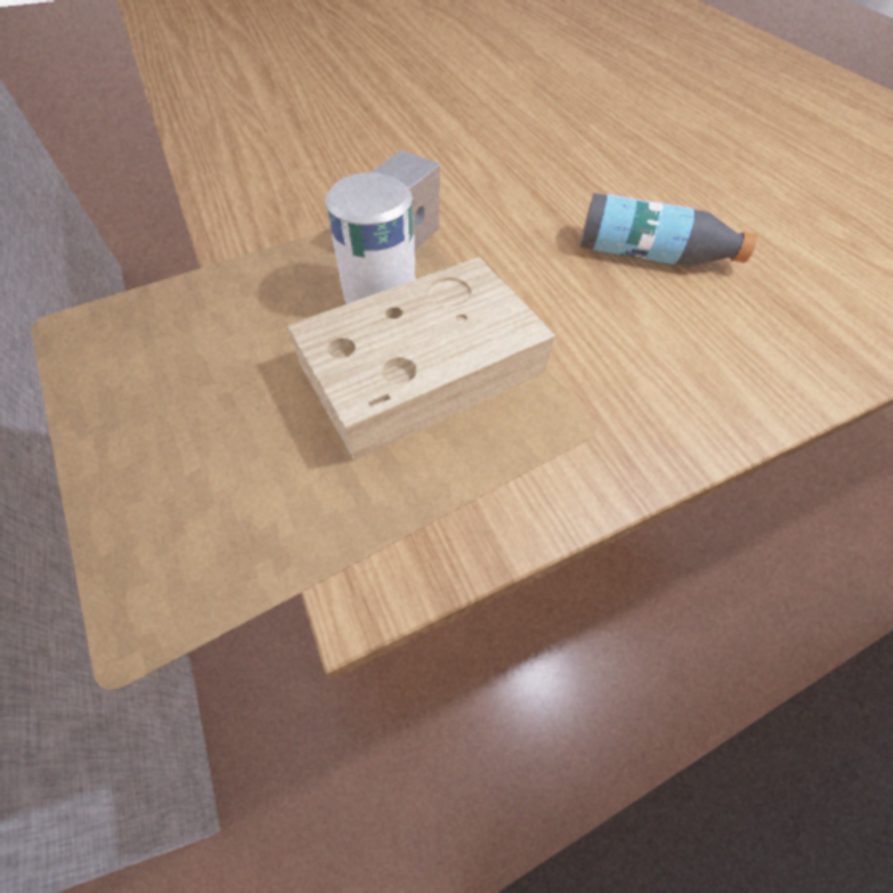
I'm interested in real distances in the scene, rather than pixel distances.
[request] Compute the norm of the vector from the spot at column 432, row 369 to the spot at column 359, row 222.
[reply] 14 centimeters
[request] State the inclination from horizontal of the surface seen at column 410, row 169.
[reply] 0°
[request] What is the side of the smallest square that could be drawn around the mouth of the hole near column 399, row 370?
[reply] 3 centimeters
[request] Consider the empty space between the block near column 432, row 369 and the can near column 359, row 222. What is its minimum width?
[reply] 1 centimeter
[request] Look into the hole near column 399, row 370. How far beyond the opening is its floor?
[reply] 1 centimeter
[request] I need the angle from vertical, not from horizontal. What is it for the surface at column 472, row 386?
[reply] 0°
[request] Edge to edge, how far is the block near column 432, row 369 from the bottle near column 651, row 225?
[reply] 14 centimeters
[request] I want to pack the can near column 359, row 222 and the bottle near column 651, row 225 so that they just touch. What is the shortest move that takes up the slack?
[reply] 19 centimeters
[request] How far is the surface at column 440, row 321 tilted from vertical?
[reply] 90°
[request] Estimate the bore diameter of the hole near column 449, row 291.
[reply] 4 centimeters
